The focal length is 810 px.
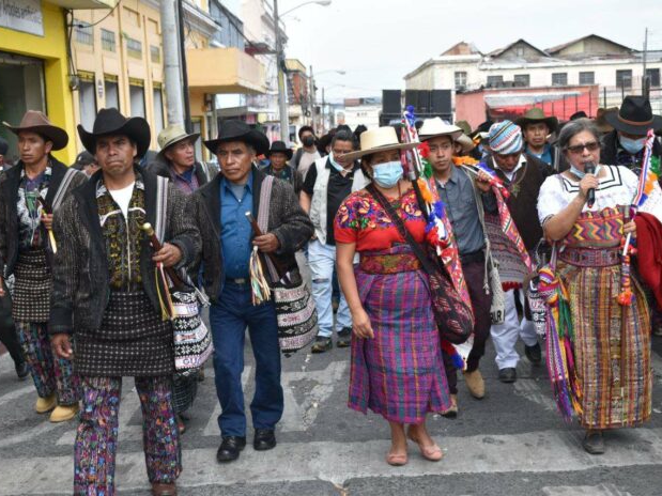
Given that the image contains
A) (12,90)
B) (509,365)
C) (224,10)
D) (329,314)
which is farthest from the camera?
(224,10)

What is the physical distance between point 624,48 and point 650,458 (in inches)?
2988

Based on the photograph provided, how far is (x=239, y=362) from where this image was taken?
4.81 meters

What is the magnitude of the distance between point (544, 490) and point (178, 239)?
7.56 feet

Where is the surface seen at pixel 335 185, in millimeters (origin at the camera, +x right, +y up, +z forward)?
(40, 576, 7426)

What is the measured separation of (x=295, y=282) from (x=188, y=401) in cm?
124

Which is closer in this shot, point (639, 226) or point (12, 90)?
point (639, 226)

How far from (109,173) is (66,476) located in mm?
1832

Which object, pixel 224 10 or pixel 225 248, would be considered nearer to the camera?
pixel 225 248

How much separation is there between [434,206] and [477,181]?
942 mm

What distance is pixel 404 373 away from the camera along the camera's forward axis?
4.41 metres

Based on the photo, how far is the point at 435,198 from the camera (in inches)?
179

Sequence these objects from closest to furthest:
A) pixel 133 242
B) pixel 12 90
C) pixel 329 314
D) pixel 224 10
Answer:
pixel 133 242, pixel 329 314, pixel 12 90, pixel 224 10

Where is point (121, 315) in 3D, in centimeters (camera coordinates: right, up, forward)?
(-106, -34, 408)

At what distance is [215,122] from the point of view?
29.4m

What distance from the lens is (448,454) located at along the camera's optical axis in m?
4.72

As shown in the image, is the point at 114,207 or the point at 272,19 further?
the point at 272,19

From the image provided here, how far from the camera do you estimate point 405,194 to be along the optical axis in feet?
14.7

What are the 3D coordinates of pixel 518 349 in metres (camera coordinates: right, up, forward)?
(1.66, -0.90, 7.14)

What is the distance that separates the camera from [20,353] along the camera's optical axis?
6.87 metres

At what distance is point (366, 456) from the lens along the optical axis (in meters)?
4.74

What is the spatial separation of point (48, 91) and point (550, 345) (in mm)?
11466

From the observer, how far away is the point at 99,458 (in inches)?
155
